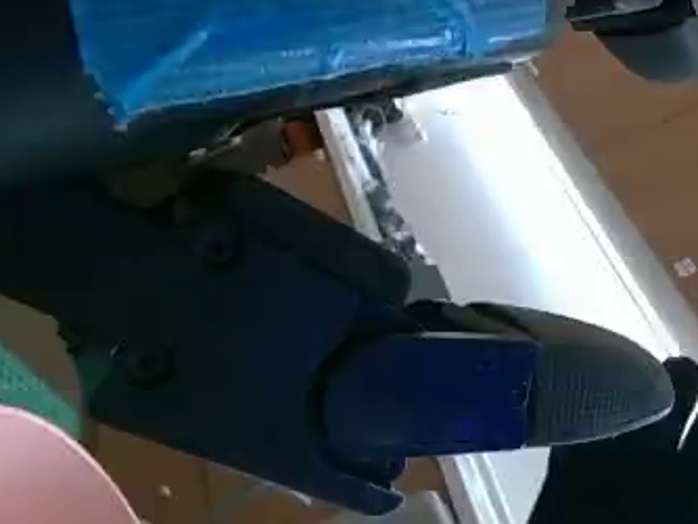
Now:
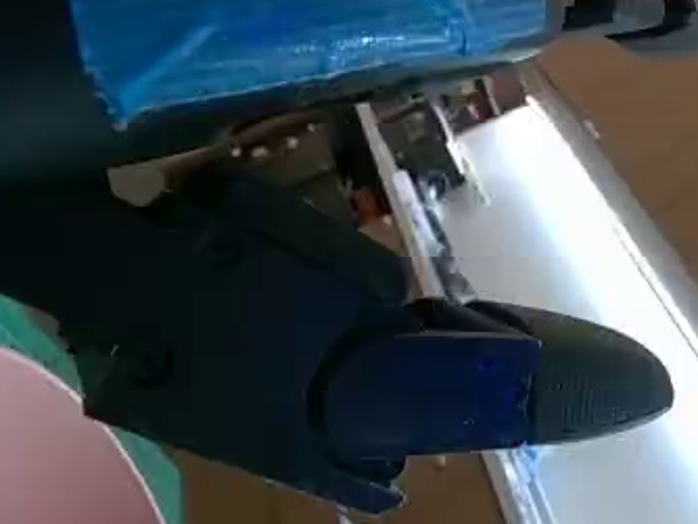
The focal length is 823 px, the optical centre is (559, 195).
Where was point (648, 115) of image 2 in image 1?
[590, 54]
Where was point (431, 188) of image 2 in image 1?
[366, 123]
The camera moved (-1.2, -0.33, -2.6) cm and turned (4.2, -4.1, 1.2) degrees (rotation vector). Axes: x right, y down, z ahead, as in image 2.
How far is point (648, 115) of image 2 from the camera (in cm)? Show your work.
In image 1: (590, 54)
Lens distortion: small
Without the rotation = (590, 54) rotated by (-4.2, 4.1, -1.2) degrees = (646, 114)
Disparity in x = 646 − 648 = -2 px, too small to triangulate
Depth ≈ 294.3 cm
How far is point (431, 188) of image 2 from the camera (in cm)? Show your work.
In image 1: (366, 123)
Lens distortion: small
Without the rotation = (366, 123) rotated by (-4.2, 4.1, -1.2) degrees = (427, 187)
Disparity in x = 427 − 431 = -4 px, too small to triangulate
Depth ≈ 312.9 cm
